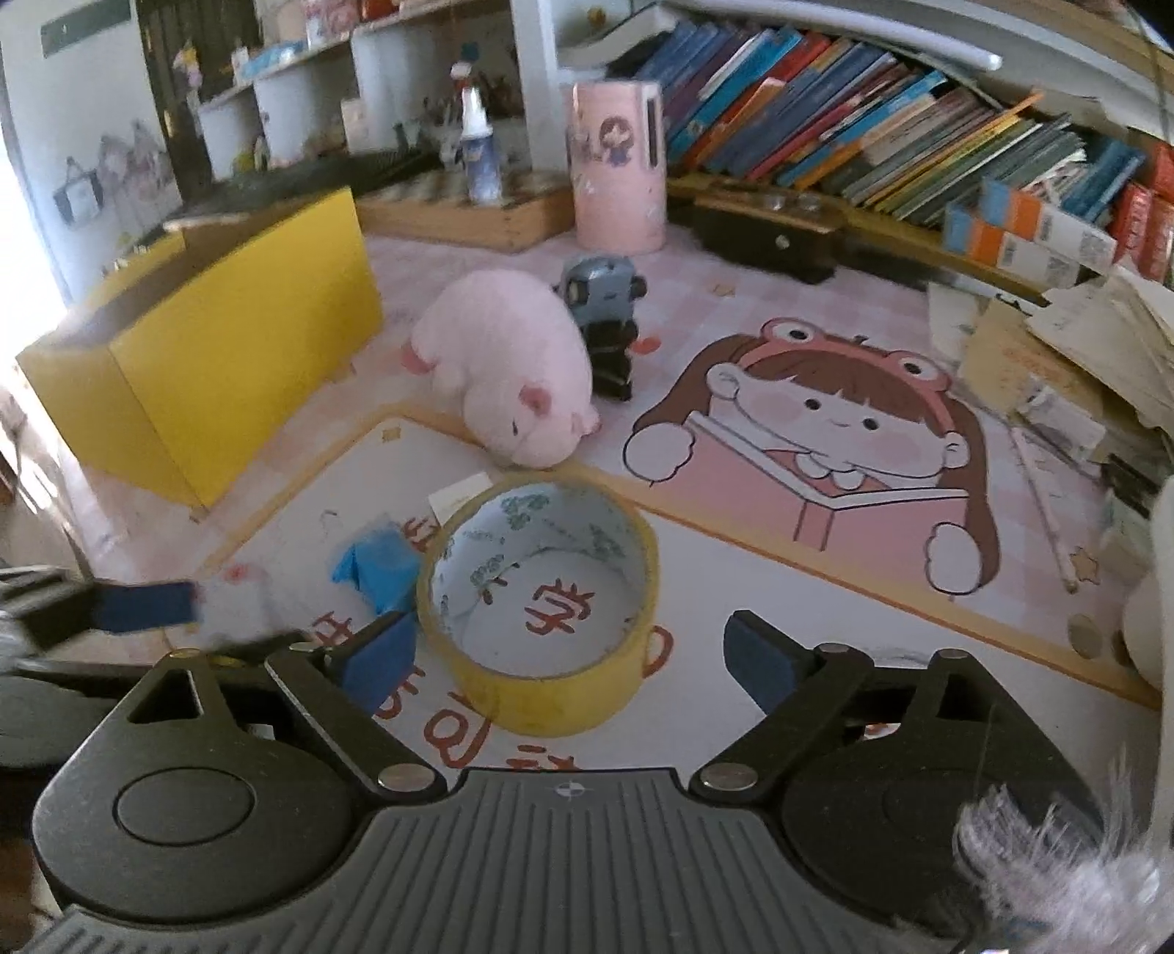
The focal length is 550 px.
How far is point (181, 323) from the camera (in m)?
0.23
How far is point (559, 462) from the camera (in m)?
0.28
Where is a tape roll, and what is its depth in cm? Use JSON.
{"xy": [544, 657], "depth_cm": 20.2}
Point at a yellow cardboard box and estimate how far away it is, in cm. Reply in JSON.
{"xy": [193, 352], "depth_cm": 24.3}
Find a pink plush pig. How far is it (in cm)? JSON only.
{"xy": [499, 339], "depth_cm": 24.3}
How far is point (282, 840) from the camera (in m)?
0.04
